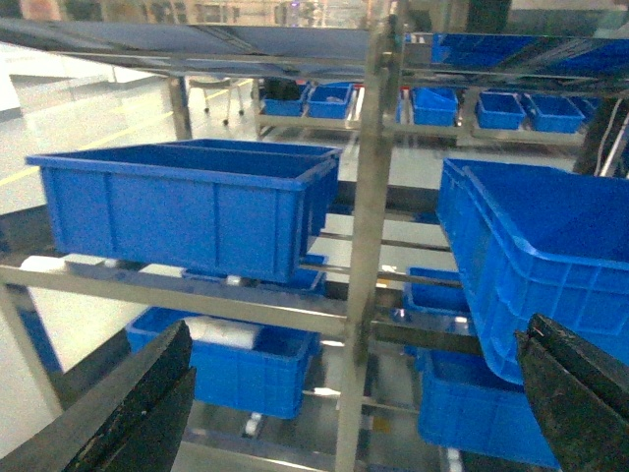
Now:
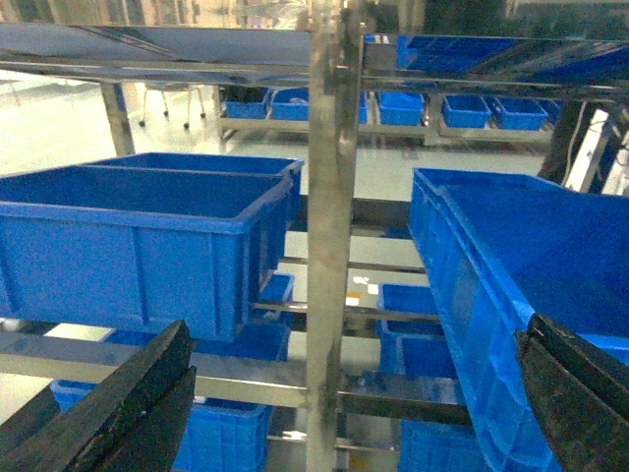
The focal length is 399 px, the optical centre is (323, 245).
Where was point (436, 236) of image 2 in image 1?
[460, 210]
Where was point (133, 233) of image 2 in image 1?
[213, 188]
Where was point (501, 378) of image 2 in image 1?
[504, 300]
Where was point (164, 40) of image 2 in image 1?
[252, 36]
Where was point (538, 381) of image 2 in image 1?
on the gripper
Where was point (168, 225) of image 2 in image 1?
[242, 182]
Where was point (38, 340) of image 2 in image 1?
[134, 274]
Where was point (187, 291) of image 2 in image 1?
[252, 238]
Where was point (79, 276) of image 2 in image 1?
[167, 224]
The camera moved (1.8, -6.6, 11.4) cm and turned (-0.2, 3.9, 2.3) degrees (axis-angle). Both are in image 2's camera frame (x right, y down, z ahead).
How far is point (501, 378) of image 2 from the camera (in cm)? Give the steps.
Same point in image 1: (504, 300)
Lens distortion: small
Corrected for the turn = (504, 300) rotated by (0.2, -3.9, -2.3) degrees = (474, 291)
Disparity in y = 291 - 378 = -87 px
Pixels from centre = 291 - 245 = 46 px
Depth = (focal length * move down - pixels from centre * move ahead) / disparity = (399 * (-6.6) - 46 * 11.4) / (-87) = (-2633.4 - 524.4) / (-87) = -3157.8 / (-87) = 36.3 cm
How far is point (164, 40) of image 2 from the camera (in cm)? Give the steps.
Same point in image 1: (252, 36)
Lens distortion: small
Corrected for the turn = (252, 36) rotated by (0.2, -3.9, -2.3) degrees = (215, 35)
Disparity in x = 215 - 164 = 51 px
Pixels from centre = 215 - 323 = -108 px
Depth = (focal length * move right - pixels from centre * move ahead) / disparity = (399 * 1.8 - (-108) * 11.4) / 51 = (718.2 - (-1231.2)) / 51 = 1949.4 / 51 = 38.2 cm
